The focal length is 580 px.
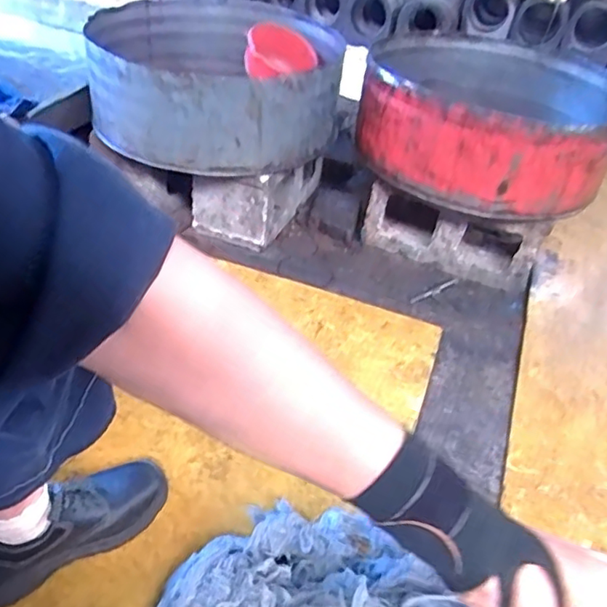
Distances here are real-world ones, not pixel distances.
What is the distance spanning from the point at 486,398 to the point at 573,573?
71.1 cm

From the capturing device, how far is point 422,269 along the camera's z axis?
4.300ft

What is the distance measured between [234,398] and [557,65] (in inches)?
54.91

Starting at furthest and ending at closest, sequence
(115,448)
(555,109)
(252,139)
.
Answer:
(555,109)
(252,139)
(115,448)

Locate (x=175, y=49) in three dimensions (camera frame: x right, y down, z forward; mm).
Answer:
(-329, -649, 1518)

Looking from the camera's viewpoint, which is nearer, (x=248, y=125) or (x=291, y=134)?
(x=248, y=125)

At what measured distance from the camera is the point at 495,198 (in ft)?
3.705

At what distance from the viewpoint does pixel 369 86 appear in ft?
4.032

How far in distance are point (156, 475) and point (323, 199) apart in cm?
90.6

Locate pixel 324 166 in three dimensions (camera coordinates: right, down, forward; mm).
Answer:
(58, -380, 1649)

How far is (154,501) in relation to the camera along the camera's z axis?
786mm

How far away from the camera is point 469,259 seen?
1.296 meters

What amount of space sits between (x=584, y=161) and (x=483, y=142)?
7.72 inches

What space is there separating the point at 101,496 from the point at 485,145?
0.846 meters

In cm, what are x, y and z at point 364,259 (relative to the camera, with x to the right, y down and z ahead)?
(13.9, -9.8, 133.7)

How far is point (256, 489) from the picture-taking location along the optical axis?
0.836 meters

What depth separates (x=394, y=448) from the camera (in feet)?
1.010

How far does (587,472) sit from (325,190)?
0.942 m

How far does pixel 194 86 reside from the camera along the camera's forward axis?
3.608 feet

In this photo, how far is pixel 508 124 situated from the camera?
3.375ft

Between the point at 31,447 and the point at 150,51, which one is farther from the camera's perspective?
the point at 150,51

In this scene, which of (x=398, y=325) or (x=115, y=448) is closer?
(x=115, y=448)

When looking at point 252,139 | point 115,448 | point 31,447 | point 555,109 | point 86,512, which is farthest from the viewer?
point 555,109
